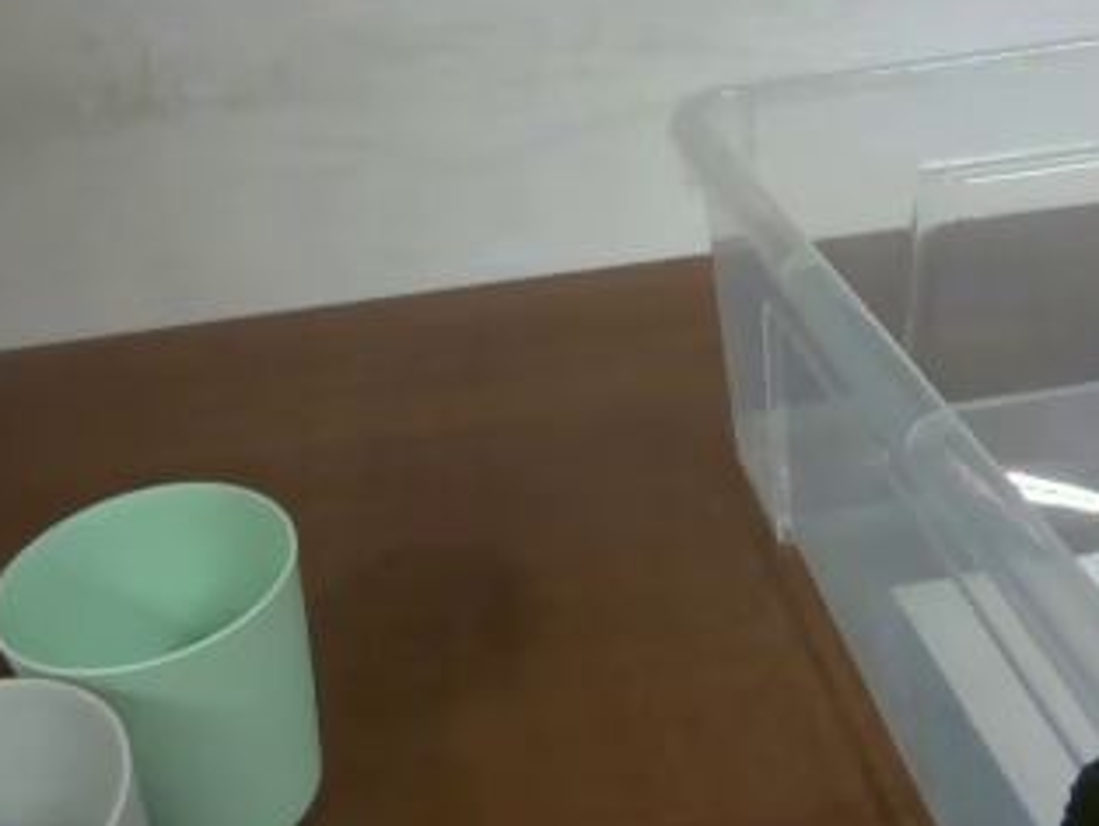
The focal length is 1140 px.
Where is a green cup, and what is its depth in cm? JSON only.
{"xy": [148, 610], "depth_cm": 32.8}
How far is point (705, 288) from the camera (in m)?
0.59
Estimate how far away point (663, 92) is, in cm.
59.1
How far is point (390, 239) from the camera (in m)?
0.61
